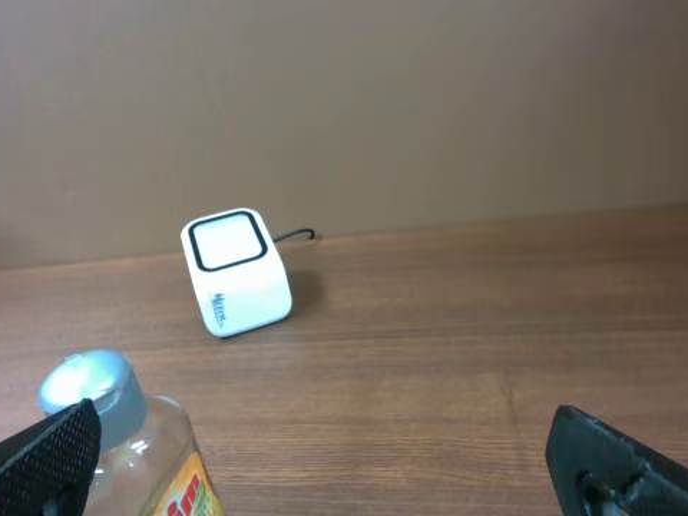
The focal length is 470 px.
tcp to the white scanner at (237, 271) along the approach axis, how far
Approximately 33.3 centimeters.
If the gripper moves 10 centimeters in the direction it points, is it still short of the bottle at (151, 480), or not? Write 1 for yes and 0 for no.
0
How far do the fingertips need to slide left or right to match up with the white scanner at (237, 271)?
Left 8.6 centimeters.
Is the bottle at (151, 480) left or right of the gripper, and by how much?
Left 6.3 centimeters.
is it lined up with the silver cap at (93, 374) within 4 centimeters or not
Write 1 for yes and 0 for no.
0
